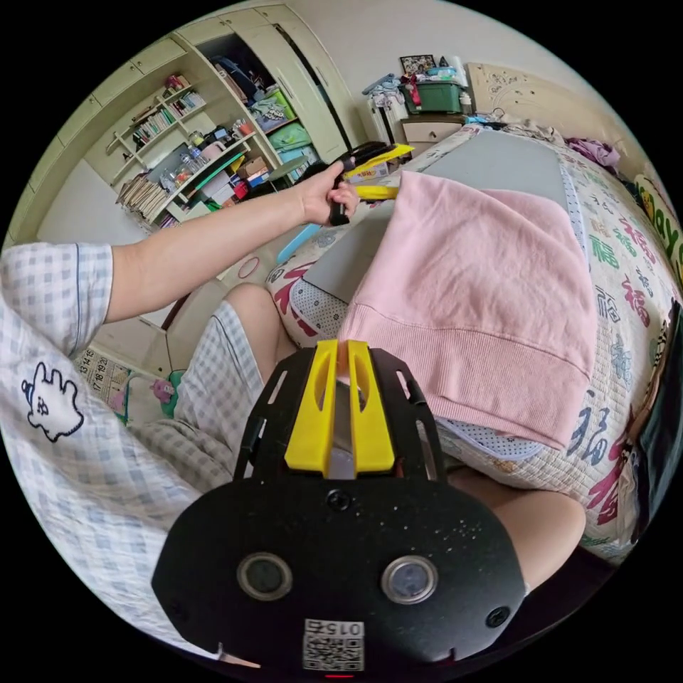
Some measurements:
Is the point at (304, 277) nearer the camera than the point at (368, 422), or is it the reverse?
the point at (368, 422)

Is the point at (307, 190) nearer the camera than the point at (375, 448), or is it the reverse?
the point at (375, 448)

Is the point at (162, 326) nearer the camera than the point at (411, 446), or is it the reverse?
the point at (411, 446)

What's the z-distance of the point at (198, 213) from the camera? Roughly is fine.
135 cm

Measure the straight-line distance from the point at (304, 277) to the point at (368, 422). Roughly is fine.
41 cm

